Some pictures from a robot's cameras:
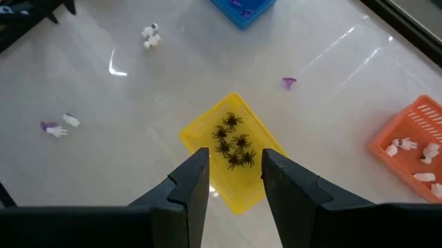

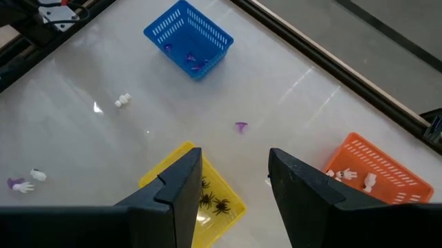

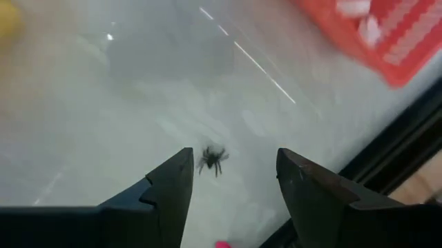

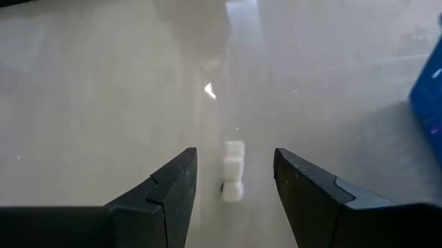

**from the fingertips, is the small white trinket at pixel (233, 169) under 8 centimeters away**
Yes.

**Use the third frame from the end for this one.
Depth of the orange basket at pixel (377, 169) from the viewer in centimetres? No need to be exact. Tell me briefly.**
Roughly 41 centimeters.

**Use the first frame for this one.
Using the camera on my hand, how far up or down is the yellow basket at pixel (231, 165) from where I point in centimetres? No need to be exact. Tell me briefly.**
Roughly 15 centimeters down.

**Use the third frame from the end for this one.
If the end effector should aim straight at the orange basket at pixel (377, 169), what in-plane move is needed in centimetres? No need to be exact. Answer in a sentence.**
Shift 28 centimeters to the right and 17 centimeters down.

